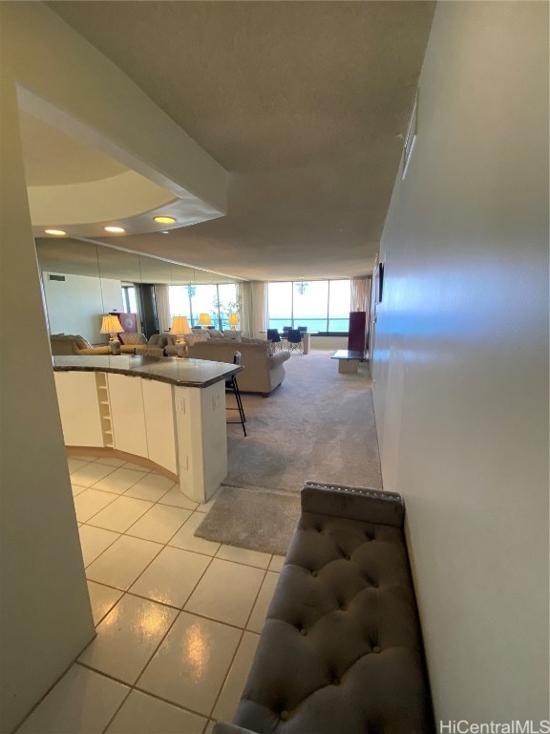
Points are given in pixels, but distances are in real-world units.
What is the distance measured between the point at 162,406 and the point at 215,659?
5.02 feet

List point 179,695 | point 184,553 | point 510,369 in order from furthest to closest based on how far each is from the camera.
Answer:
point 184,553 → point 179,695 → point 510,369

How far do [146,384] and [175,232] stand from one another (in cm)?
208

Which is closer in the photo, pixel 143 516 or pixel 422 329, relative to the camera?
pixel 422 329

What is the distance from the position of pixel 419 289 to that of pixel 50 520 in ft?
5.40

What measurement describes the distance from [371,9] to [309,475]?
2.65 metres

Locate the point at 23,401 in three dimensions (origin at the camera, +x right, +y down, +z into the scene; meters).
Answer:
(-0.85, 0.12, 1.01)

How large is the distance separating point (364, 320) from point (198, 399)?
6.13 meters

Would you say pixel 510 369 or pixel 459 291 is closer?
pixel 510 369

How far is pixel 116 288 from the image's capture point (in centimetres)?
461

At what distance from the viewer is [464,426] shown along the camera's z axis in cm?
61

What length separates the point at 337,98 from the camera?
1.34 metres

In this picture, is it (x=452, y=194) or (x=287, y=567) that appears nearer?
(x=452, y=194)

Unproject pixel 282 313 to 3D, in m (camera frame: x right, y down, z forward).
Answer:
(0.27, -1.97, 11.12)

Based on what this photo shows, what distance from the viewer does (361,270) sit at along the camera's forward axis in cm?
771

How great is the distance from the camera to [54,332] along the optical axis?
3.31 m

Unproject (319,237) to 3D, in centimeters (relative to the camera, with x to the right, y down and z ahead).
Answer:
(60, -174, 403)

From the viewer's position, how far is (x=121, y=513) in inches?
84.4

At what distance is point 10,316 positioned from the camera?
0.95 metres

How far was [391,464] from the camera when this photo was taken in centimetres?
186

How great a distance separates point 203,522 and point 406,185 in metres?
2.34

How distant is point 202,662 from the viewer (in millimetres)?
1244

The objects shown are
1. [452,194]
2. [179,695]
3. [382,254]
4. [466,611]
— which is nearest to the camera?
[466,611]
